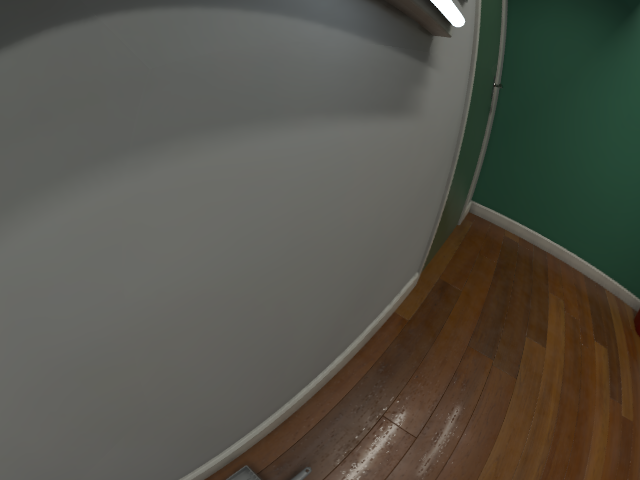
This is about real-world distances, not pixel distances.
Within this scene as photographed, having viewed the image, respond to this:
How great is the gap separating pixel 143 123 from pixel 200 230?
0.11m

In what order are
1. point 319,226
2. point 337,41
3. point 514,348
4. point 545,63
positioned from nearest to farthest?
point 337,41
point 319,226
point 514,348
point 545,63

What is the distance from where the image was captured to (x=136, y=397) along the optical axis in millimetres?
210

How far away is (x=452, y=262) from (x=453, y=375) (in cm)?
71.9

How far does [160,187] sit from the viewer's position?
164mm

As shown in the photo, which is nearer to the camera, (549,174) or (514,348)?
(514,348)

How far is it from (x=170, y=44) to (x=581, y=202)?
227.6cm

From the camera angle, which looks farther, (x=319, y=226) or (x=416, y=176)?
(x=416, y=176)

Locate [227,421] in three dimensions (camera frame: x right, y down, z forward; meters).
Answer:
(-0.191, 0.375, 0.403)

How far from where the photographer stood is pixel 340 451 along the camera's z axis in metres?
0.56

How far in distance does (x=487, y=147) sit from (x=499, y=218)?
1.900 ft

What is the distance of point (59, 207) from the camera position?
0.10m

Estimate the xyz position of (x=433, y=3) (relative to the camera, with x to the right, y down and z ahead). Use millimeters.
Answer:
(171, -357, 233)

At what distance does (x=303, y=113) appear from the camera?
237 mm

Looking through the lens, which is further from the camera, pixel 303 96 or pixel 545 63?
pixel 545 63

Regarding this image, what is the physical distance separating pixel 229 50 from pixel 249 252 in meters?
0.20

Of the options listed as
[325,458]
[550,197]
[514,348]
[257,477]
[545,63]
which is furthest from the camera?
[550,197]

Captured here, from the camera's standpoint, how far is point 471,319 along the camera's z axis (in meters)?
0.98

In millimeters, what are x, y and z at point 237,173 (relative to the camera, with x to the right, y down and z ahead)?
(-74, -60, 214)

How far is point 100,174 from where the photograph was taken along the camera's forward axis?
12.3cm

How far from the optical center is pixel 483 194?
1.73 m

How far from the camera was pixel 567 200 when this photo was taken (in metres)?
1.22

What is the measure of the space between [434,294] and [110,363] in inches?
47.87
